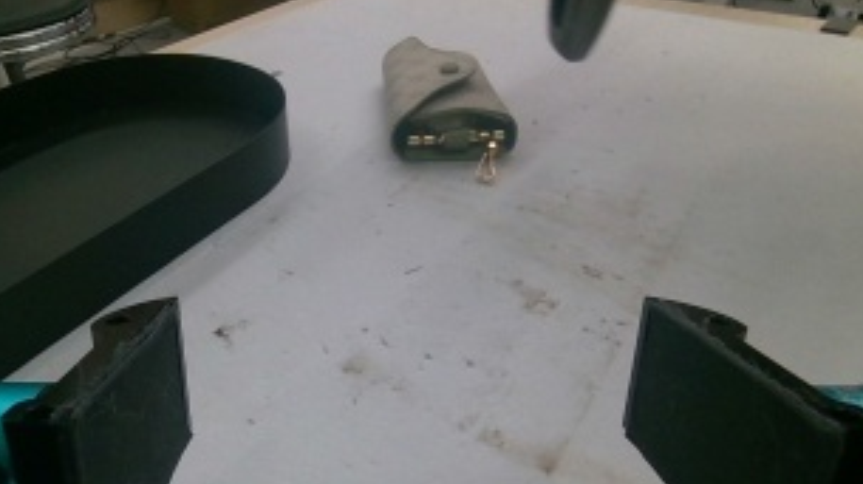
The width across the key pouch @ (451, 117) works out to 2 inches.
